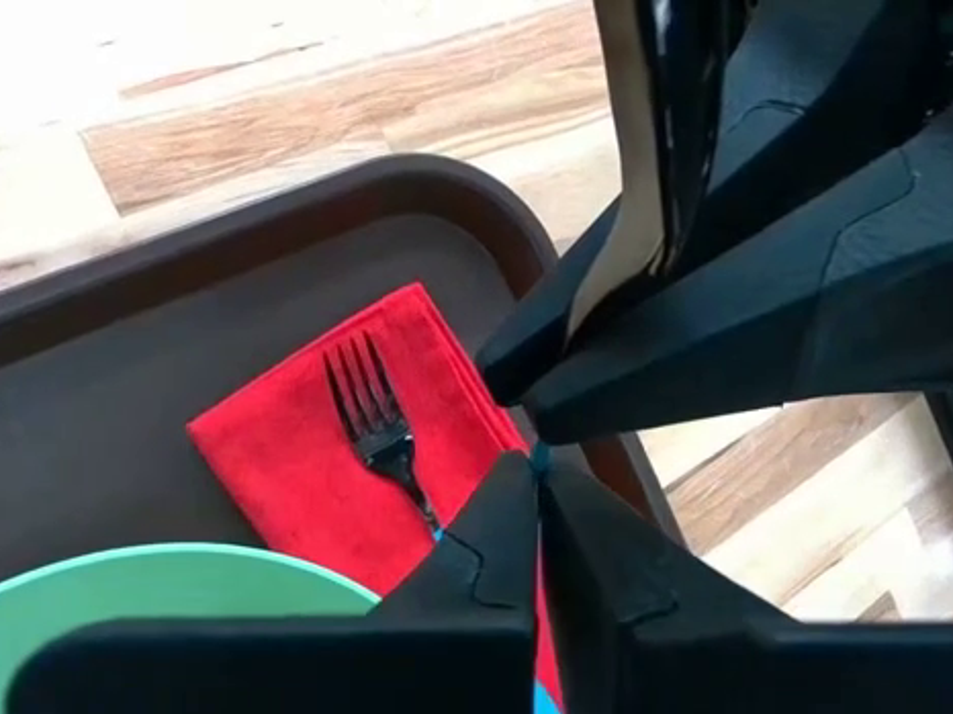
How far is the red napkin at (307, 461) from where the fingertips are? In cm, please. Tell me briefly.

The fingertips are 18.7 centimetres from the red napkin at (307, 461).

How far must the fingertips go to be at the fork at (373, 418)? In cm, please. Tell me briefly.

Distance is 18.5 centimetres.

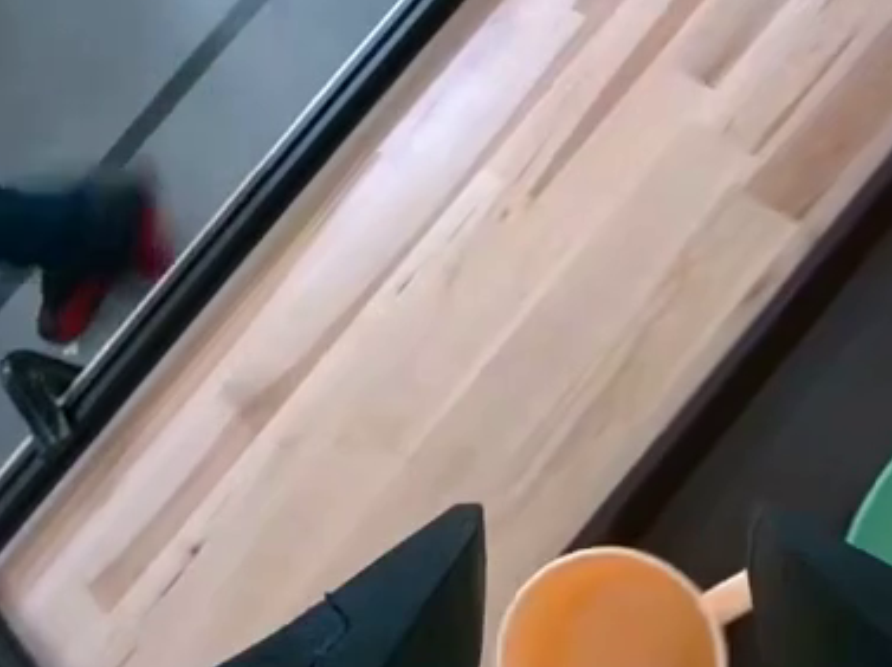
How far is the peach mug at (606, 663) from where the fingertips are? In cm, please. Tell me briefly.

The fingertips are 20.7 centimetres from the peach mug at (606, 663).

